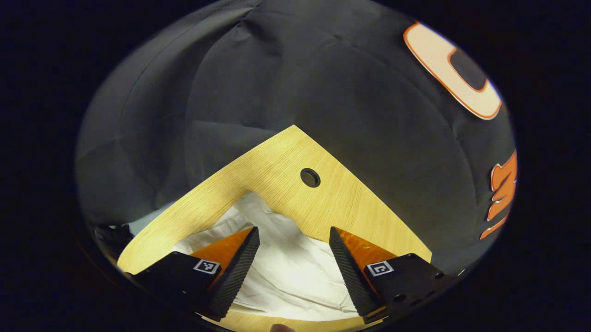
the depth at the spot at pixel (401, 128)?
It's about 30.6cm away.

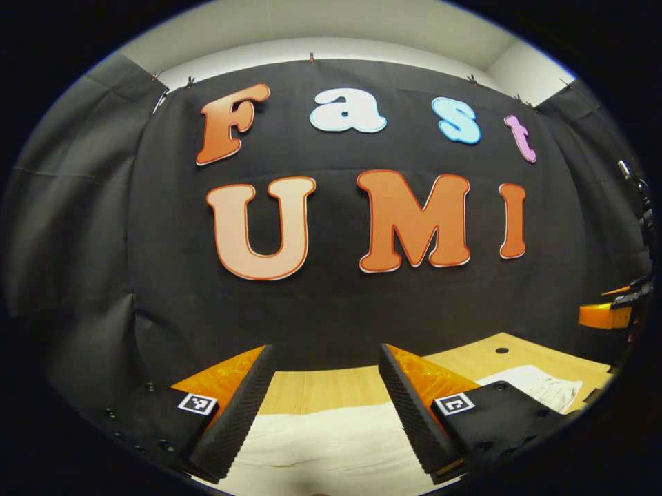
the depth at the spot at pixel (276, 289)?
It's about 65.9cm away.

